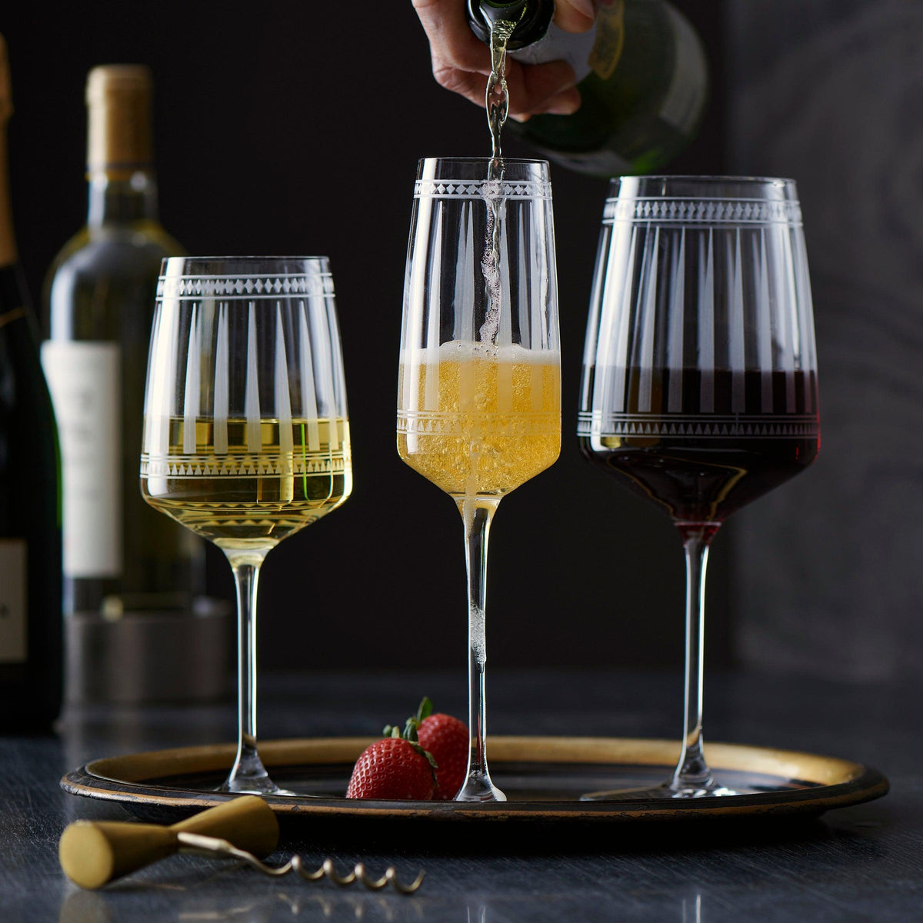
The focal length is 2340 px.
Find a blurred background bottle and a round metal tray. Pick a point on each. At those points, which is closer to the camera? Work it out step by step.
Blurred background bottle: pixel (111, 415), depth ≈ 123.6 cm
Round metal tray: pixel (515, 770), depth ≈ 88.1 cm
Depths: 88.1 < 123.6
Closer to the camera: round metal tray
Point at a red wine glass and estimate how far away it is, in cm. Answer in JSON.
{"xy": [698, 370], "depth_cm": 81.9}
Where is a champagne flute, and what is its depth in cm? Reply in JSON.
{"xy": [480, 365], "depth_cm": 79.3}
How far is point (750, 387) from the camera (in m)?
0.821
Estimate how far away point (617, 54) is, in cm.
92.8
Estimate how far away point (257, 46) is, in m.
1.514
